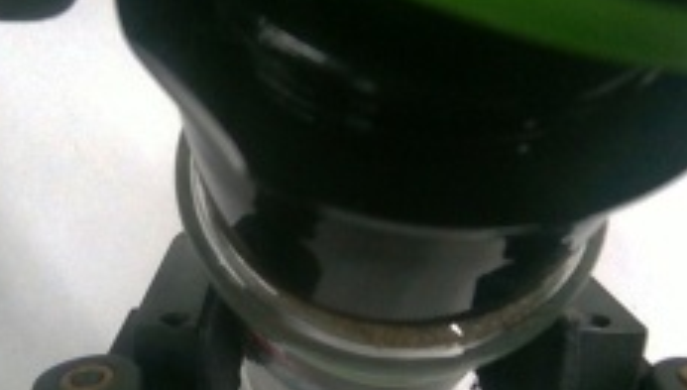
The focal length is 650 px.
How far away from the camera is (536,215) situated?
0.143ft

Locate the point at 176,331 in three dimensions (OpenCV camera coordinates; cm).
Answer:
(-1.8, 1.5, 6.9)

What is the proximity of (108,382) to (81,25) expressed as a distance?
0.14 metres

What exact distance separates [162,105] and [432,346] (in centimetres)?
12.1

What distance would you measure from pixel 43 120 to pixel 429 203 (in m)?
0.14

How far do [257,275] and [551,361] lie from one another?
38 millimetres

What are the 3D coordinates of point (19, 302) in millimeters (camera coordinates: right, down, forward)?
(-70, 23, 134)

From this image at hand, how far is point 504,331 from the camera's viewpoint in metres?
0.06

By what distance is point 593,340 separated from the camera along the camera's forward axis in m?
0.07

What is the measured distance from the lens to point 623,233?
0.15 meters

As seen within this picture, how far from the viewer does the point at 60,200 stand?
14.7 cm

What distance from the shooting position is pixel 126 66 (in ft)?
0.55

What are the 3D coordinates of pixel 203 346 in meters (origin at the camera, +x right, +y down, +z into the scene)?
(-0.015, 0.017, 0.069)

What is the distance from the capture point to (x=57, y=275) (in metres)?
0.14

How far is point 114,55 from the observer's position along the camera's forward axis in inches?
6.70

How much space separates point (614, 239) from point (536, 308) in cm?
9.6

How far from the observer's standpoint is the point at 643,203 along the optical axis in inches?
6.14

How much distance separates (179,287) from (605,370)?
5.1 cm
